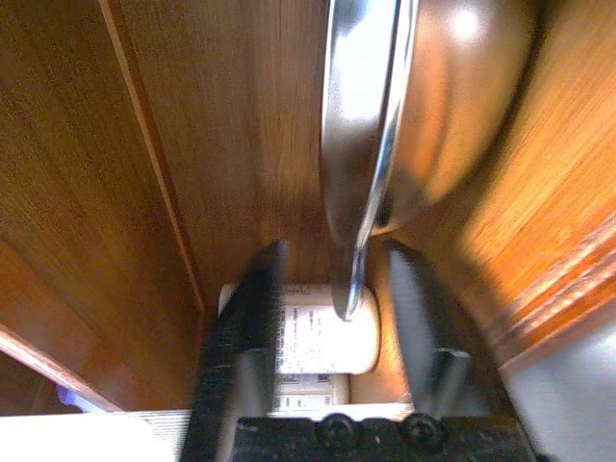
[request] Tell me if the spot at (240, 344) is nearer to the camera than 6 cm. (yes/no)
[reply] No
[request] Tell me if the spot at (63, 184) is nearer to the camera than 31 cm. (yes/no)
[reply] Yes
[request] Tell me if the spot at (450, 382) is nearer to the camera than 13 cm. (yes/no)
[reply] Yes
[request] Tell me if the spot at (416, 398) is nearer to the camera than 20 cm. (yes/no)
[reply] Yes
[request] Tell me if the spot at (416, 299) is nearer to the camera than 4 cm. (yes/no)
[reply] No
